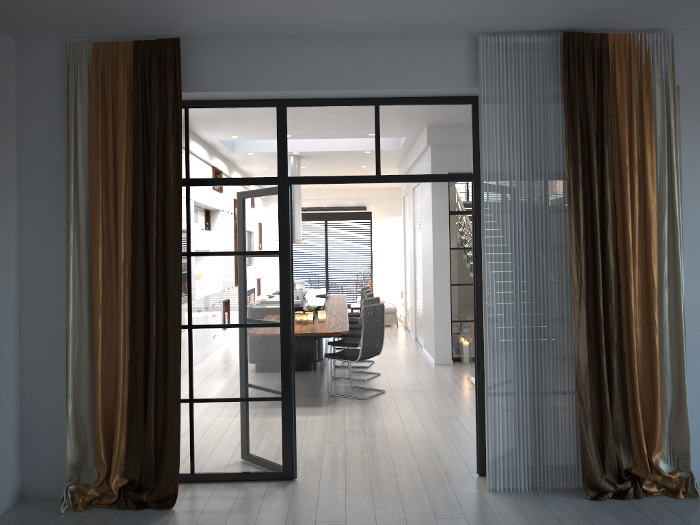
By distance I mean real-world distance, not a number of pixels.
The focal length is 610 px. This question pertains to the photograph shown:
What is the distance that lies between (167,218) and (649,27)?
345 centimetres

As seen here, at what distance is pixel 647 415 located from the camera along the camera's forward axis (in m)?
3.98

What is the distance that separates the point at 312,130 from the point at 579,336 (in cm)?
227

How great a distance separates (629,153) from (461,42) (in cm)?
135

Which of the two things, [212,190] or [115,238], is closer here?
[115,238]

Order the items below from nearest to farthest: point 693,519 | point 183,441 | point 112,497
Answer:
point 693,519, point 112,497, point 183,441

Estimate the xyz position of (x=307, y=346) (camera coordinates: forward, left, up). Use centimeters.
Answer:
(805, 56, -132)

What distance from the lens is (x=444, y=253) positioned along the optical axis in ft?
27.9

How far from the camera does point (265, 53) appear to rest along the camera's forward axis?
4092 mm

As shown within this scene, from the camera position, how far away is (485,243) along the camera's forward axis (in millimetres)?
4049

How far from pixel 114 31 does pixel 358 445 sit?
142 inches

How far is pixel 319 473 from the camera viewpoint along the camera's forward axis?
441 cm

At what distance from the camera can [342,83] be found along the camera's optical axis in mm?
4096

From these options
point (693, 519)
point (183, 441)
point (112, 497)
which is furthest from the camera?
point (183, 441)

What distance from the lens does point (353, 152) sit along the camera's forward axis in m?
4.31

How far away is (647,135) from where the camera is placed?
4.03 m

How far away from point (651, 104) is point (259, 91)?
2.62 meters

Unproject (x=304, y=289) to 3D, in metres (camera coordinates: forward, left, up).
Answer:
(9.79, 0.73, -0.69)

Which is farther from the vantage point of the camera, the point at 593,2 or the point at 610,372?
the point at 610,372

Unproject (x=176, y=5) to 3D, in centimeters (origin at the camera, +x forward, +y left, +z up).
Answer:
(356, 102, 142)

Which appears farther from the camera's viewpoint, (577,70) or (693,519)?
(577,70)

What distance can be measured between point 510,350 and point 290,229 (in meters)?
1.72

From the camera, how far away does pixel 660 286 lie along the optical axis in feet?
13.2
